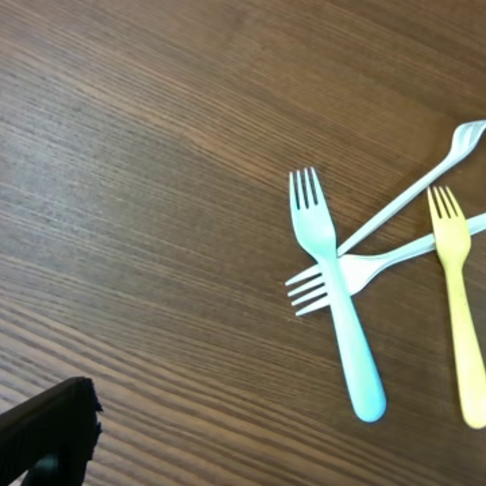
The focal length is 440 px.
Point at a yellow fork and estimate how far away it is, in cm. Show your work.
Pixel: (447, 216)
Edge pixels: (444, 188), (482, 427)
Apparent span = sqrt((482 - 444)**2 + (427 - 188)**2) = 242 px
Actual span ~ 15.6 cm
Distance = focal length * actual span / apparent span = 440 * 15.6 / 242 = 28.4 cm
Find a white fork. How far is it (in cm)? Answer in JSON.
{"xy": [359, 267], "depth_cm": 27.2}
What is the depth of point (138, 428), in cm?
24.0
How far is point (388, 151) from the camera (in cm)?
29.4
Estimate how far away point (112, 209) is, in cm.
25.1
